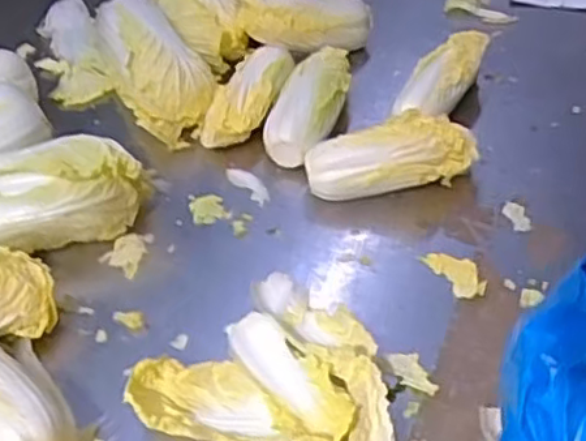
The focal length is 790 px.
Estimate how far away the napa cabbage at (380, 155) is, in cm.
63.6
